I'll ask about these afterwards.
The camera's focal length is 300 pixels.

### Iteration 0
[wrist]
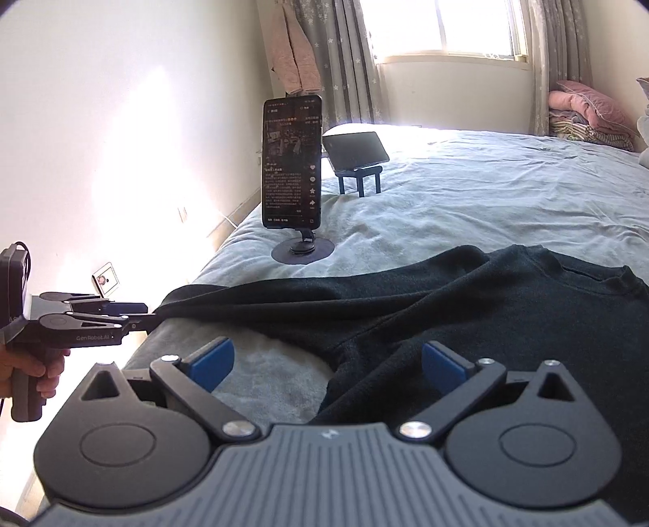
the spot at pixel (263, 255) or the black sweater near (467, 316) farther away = spot at pixel (263, 255)
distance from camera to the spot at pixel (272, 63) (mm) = 1662
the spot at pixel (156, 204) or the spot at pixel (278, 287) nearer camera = spot at pixel (278, 287)
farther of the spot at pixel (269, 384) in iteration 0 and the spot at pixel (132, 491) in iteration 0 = spot at pixel (269, 384) in iteration 0

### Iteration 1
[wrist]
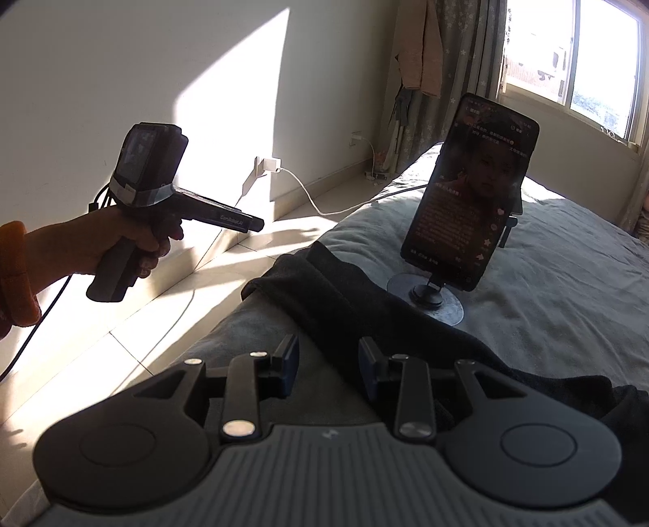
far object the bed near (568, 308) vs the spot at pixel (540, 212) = spot at pixel (540, 212)
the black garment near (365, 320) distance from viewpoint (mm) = 229

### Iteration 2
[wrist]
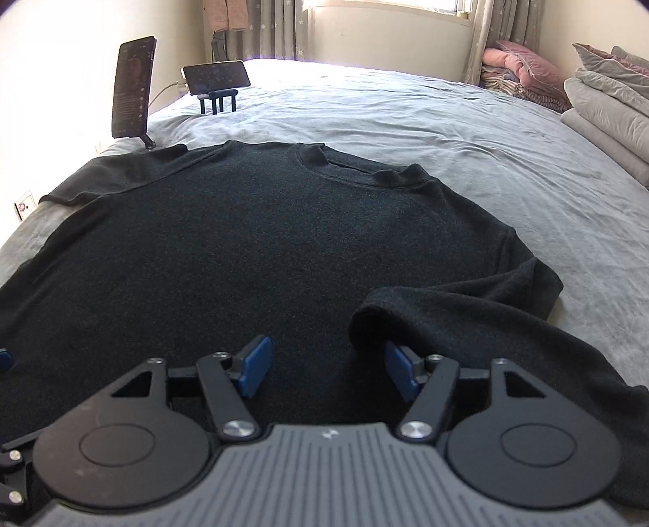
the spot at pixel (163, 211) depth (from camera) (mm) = 263
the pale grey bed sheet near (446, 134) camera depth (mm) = 486

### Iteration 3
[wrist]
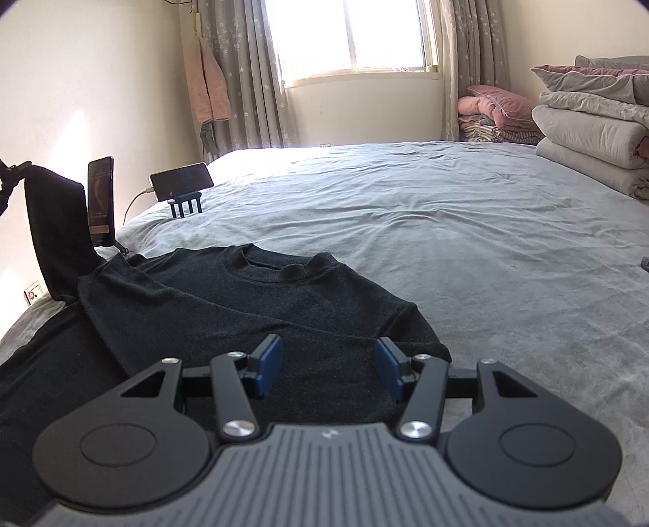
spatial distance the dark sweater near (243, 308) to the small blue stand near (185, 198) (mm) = 473
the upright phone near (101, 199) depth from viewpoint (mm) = 427

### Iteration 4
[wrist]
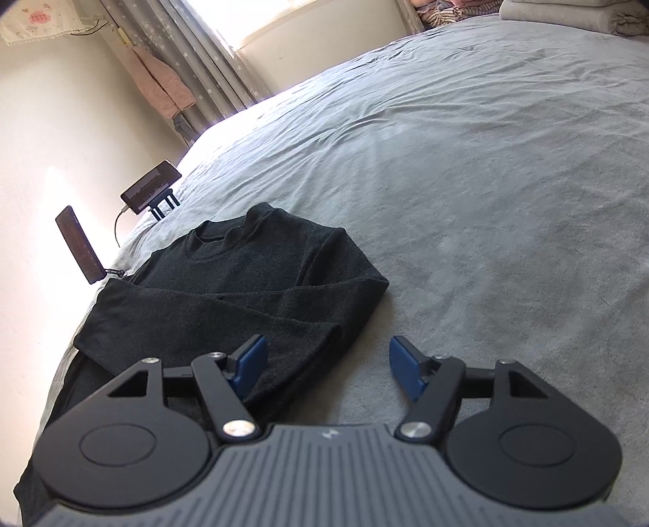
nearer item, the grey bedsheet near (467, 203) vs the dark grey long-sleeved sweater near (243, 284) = grey bedsheet
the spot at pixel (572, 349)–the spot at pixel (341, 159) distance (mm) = 317
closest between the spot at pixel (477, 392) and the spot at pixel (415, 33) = spot at pixel (477, 392)
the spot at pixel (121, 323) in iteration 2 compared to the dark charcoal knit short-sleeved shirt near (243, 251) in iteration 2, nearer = spot at pixel (121, 323) in iteration 2
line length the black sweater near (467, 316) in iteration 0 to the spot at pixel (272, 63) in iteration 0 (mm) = 2071

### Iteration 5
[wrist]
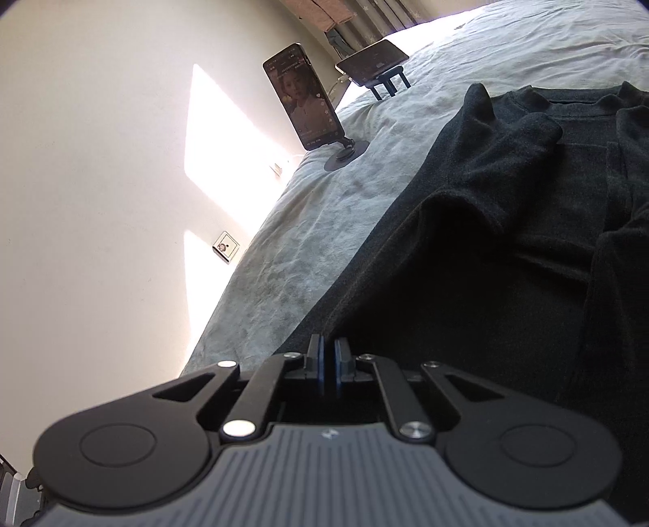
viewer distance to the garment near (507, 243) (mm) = 166
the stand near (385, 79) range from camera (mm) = 517
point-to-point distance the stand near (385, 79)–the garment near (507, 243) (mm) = 509
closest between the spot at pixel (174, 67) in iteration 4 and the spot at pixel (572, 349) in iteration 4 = spot at pixel (572, 349) in iteration 4
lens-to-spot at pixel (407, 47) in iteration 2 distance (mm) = 1769
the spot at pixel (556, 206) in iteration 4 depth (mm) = 157
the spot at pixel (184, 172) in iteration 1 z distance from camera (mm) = 771
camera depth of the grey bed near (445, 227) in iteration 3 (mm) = 444
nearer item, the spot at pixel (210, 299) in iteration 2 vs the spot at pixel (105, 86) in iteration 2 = spot at pixel (210, 299) in iteration 2
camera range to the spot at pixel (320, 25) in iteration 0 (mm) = 1609
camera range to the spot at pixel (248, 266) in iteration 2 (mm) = 218
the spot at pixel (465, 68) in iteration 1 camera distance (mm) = 1493
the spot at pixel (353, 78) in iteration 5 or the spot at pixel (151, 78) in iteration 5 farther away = spot at pixel (151, 78) in iteration 5
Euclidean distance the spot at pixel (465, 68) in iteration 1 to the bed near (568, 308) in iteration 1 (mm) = 1901
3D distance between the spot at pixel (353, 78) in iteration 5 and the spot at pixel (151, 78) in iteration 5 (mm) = 937
